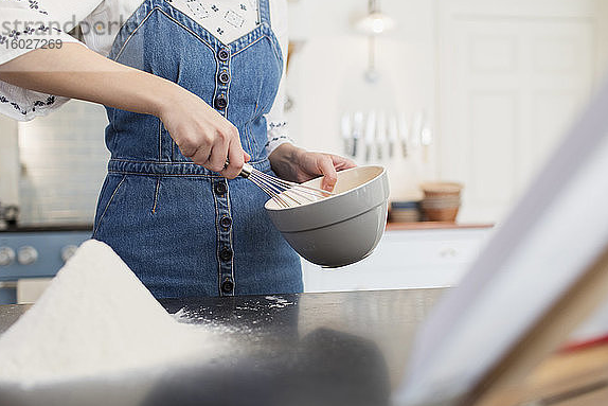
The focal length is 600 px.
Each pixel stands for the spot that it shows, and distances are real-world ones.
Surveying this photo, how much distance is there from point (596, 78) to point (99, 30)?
8.86ft

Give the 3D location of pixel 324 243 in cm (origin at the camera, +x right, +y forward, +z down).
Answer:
(2, 66, 4)

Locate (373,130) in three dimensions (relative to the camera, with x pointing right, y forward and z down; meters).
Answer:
(0.31, 2.70, -0.32)

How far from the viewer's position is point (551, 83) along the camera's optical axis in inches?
112

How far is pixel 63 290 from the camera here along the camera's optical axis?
427 mm

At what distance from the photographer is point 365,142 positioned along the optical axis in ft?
8.88

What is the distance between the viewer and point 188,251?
78 centimetres

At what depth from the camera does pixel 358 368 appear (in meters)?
0.38

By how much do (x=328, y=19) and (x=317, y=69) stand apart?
0.75ft

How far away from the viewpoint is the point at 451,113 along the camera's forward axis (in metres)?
2.77

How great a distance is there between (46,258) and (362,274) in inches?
42.2

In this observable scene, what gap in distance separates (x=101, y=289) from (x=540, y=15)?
285 centimetres

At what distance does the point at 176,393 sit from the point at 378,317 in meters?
0.23

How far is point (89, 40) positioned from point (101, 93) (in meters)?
0.22

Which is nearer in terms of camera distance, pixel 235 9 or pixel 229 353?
pixel 229 353

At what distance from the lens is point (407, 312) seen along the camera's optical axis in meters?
0.56

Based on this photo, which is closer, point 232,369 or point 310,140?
point 232,369

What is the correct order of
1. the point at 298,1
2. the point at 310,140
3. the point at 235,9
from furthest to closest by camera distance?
the point at 310,140, the point at 298,1, the point at 235,9

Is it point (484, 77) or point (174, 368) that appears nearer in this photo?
point (174, 368)

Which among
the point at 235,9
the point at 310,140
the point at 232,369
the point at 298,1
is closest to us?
the point at 232,369

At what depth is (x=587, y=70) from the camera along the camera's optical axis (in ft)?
9.46

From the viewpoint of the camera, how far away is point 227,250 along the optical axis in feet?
2.64

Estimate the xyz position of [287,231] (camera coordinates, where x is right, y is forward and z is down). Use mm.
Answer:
(-18, 668, 32)
